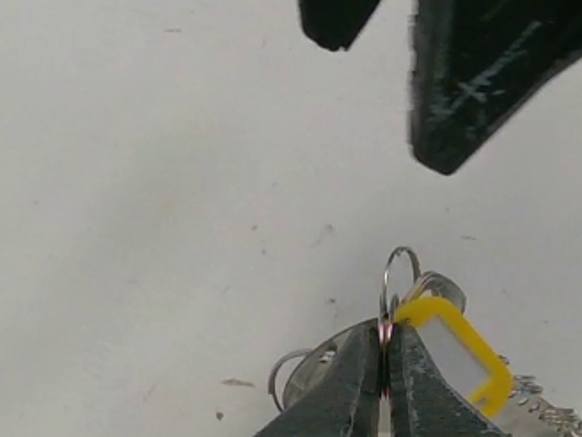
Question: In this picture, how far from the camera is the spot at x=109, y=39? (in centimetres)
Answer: Maybe 49.2 cm.

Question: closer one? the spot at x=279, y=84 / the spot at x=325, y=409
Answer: Going with the spot at x=325, y=409.

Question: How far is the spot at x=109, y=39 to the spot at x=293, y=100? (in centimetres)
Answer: roughly 15.2 cm

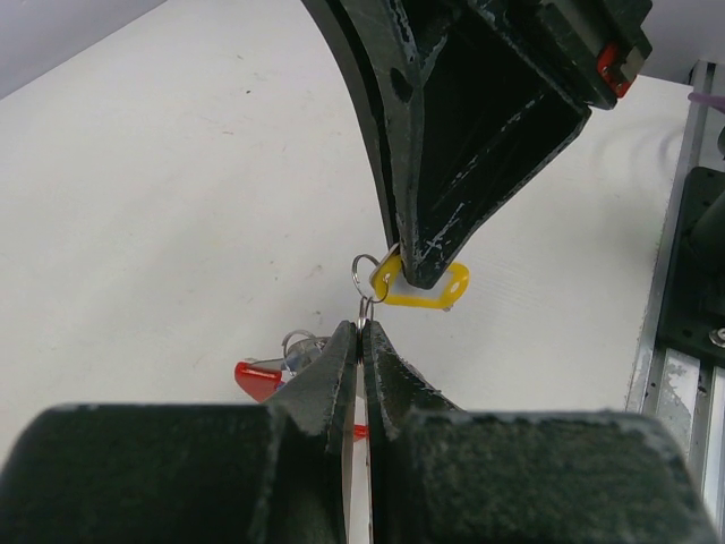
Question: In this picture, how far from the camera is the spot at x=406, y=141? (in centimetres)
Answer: Maybe 12.4 cm.

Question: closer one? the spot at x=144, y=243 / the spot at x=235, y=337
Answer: Going with the spot at x=235, y=337.

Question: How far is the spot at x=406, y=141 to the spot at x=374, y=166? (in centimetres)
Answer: roughly 2.6 cm

